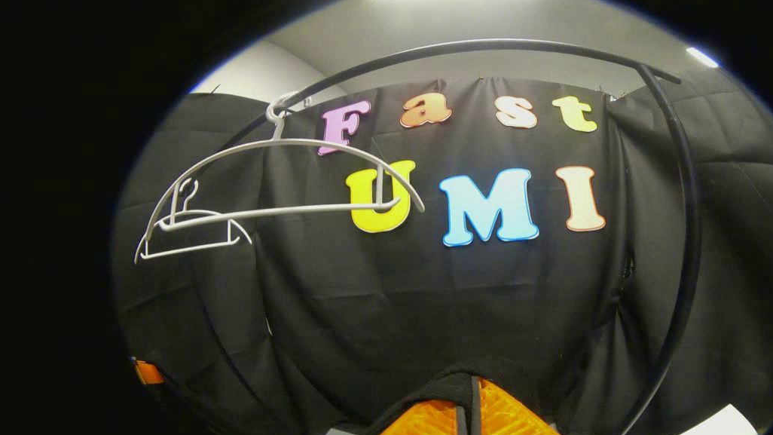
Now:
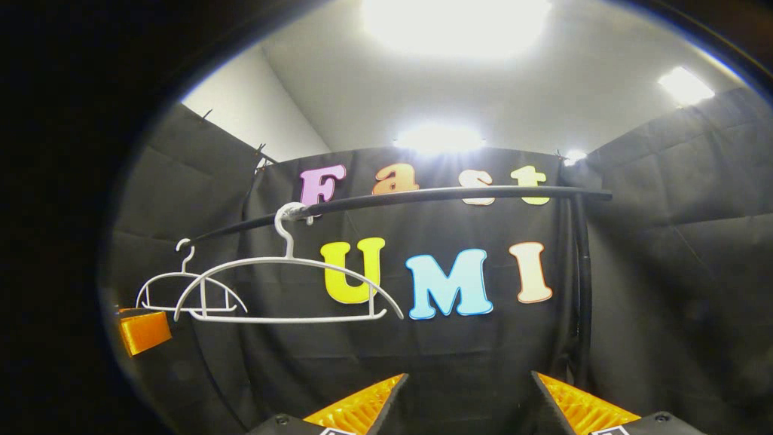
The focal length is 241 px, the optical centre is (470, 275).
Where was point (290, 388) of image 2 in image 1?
[312, 335]
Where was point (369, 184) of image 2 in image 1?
[396, 114]
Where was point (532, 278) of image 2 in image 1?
[582, 204]
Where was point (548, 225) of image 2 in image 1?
[597, 152]
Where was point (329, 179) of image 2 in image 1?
[353, 115]
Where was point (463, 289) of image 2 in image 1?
[505, 211]
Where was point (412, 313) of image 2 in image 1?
[446, 240]
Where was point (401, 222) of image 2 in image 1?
[432, 148]
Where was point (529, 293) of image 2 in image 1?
[579, 220]
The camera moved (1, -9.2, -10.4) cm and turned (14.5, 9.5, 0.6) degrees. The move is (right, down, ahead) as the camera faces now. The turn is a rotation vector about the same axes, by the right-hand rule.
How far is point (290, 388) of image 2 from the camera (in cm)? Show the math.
Match in image 1: (312, 335)
Lens distortion: too large to triangulate
Depth: about 69.4 cm
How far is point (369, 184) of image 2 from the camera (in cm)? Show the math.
Match in image 1: (396, 114)
Lens distortion: too large to triangulate
Depth: about 104.9 cm
